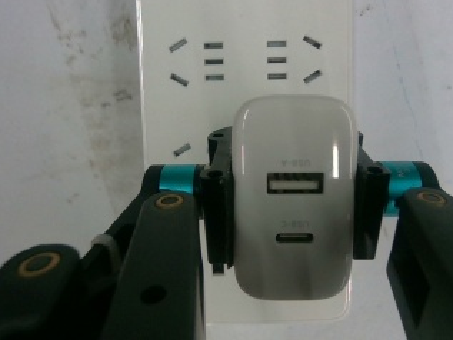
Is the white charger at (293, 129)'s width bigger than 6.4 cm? no
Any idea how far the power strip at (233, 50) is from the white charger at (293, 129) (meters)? About 0.055 m apart.
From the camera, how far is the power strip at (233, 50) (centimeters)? The power strip at (233, 50) sits about 12.3 cm away.
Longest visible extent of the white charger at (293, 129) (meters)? I'd put the white charger at (293, 129) at 0.059 m.
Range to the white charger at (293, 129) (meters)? Estimated at 0.085 m.
